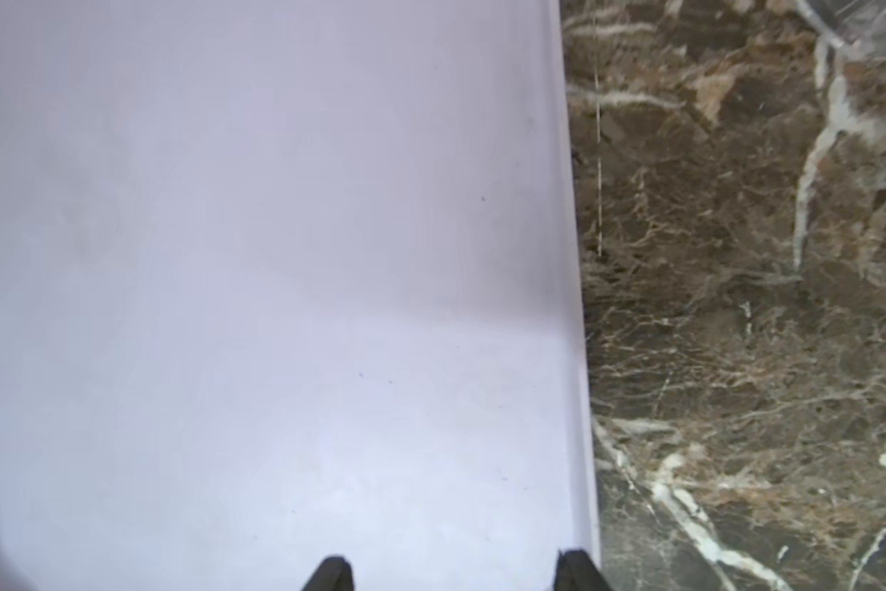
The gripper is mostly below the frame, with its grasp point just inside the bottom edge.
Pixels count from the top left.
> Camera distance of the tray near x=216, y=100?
Depth: 181mm.
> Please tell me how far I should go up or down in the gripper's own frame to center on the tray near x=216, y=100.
Roughly 71mm up.
